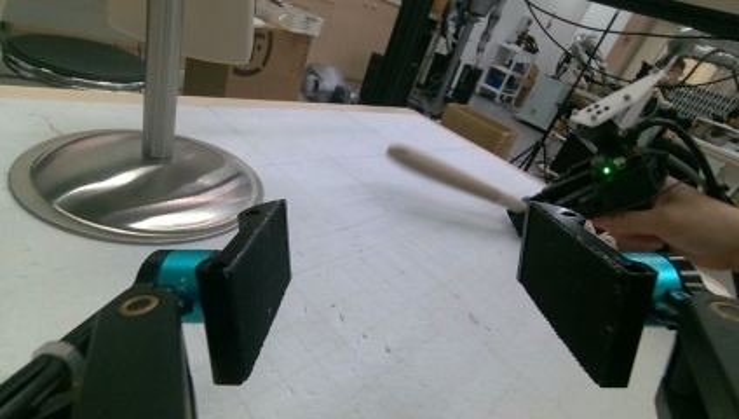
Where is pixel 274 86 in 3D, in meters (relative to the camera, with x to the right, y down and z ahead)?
(-0.475, -0.610, 1.882)

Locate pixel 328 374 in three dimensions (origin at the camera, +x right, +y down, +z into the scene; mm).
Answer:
(-20, 78, 179)

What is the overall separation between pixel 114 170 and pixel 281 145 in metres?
0.167

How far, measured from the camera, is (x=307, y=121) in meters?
0.465

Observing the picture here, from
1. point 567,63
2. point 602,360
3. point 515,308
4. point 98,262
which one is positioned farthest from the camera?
point 567,63

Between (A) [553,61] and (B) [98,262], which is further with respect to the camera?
(A) [553,61]

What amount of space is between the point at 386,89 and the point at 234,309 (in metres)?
1.460

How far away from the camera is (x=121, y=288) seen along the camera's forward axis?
0.180 meters

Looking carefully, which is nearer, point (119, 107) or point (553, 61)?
point (119, 107)

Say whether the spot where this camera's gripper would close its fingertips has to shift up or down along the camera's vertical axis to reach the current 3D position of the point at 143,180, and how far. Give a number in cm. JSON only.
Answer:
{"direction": "up", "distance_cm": 2.5}

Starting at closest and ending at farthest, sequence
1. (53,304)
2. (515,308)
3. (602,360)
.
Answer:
(602,360), (53,304), (515,308)

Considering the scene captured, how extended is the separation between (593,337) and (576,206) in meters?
0.314

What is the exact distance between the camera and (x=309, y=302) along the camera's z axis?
8.42 inches

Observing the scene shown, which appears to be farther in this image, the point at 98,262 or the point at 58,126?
the point at 58,126

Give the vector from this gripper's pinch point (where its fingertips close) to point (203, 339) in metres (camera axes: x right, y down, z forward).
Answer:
(-0.086, 0.052, 0.059)

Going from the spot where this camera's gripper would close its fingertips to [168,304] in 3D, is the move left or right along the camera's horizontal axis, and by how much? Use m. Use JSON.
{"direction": "left", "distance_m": 0.043}

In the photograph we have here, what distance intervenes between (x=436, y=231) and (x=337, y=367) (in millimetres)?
181

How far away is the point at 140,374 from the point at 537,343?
0.840 ft

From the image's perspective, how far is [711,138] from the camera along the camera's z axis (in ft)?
8.454

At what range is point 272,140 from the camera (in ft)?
1.259

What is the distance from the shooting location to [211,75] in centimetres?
169.7

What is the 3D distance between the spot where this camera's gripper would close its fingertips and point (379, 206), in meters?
0.226

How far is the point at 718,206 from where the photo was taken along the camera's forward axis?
12.58 inches

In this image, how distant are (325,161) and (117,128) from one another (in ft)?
0.586

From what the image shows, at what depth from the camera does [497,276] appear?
30.5 cm

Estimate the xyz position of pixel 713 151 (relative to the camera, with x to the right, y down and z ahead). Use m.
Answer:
(2.026, -0.341, 2.213)

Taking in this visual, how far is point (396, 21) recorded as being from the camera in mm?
1358
